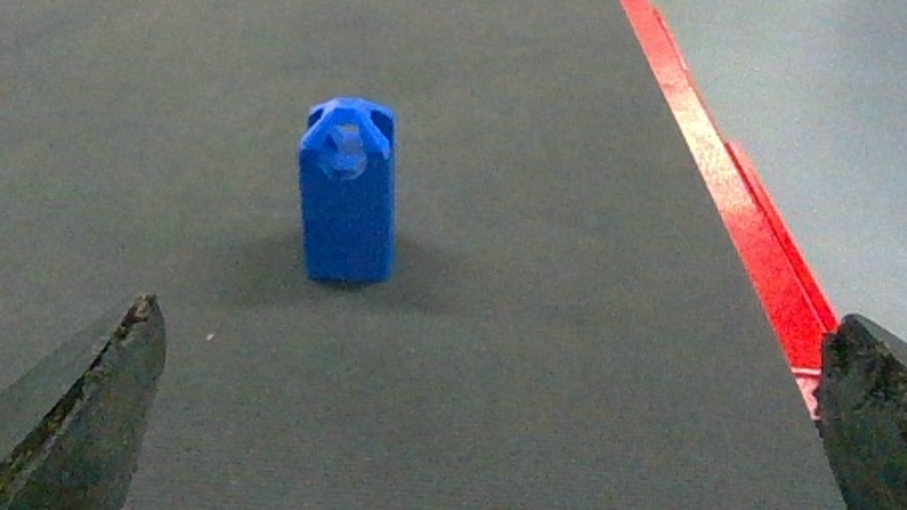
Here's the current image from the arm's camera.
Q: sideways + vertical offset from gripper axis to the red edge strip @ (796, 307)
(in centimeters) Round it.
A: Right by 19 centimeters, down by 22 centimeters
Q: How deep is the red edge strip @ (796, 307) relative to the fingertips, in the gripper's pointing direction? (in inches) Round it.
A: 10 inches
